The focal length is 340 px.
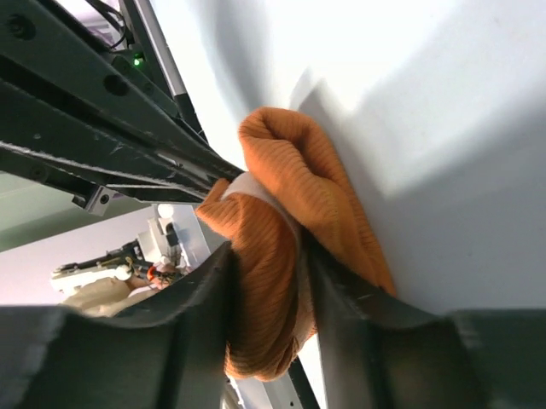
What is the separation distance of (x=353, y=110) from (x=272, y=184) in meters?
0.039

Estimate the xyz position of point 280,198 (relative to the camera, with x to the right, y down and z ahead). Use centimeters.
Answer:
(0.2, -0.4, 12.8)

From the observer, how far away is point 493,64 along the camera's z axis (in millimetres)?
70

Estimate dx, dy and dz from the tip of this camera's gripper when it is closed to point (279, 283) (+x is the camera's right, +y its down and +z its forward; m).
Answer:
(0.003, 0.011, -0.027)

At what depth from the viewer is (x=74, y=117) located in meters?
0.132

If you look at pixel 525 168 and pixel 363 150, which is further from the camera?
pixel 363 150

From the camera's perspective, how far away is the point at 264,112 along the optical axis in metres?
0.135

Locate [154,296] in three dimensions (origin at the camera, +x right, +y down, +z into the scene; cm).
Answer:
(-3.1, 2.3, 8.5)

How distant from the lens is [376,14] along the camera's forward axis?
9.3 centimetres

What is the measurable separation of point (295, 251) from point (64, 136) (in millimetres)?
100

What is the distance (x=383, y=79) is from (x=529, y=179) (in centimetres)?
4.8

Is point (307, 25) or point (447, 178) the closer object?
point (447, 178)

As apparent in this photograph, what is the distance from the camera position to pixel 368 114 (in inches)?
4.33

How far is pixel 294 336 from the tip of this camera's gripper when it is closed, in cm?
3.9

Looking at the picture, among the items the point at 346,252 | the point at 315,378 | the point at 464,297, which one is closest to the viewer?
the point at 464,297

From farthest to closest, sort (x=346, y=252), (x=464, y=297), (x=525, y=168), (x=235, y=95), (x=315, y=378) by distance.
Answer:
1. (x=315, y=378)
2. (x=235, y=95)
3. (x=346, y=252)
4. (x=464, y=297)
5. (x=525, y=168)

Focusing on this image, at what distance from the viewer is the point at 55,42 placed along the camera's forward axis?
11.6 cm

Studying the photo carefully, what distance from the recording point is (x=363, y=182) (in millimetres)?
123

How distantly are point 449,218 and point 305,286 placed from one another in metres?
0.063

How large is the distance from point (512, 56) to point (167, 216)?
80.1 centimetres

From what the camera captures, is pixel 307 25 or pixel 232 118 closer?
pixel 307 25

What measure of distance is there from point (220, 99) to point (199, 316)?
0.601ft

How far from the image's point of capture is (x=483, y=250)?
0.289 feet

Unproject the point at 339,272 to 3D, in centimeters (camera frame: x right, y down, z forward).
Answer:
(2.0, 2.0, 10.3)

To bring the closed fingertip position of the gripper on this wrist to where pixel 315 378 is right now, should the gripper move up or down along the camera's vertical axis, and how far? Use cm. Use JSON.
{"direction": "down", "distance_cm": 10.7}

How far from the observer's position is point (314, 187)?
0.122m

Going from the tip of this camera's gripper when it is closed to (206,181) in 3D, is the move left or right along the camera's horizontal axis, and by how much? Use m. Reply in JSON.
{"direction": "left", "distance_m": 0.032}
